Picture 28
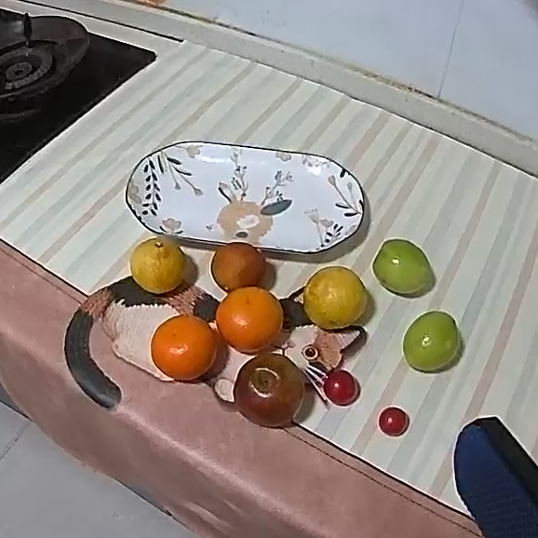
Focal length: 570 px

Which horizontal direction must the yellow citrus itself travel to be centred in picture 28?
Right.
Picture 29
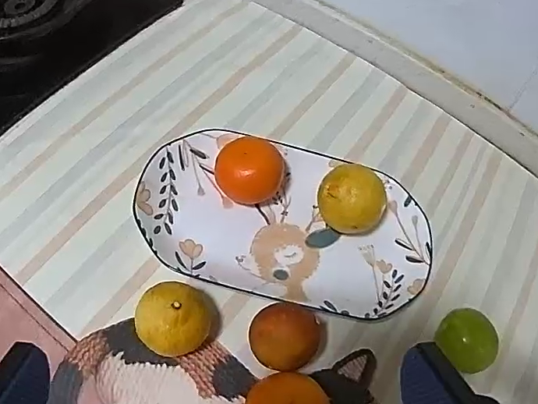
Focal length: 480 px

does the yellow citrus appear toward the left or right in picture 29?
Right.
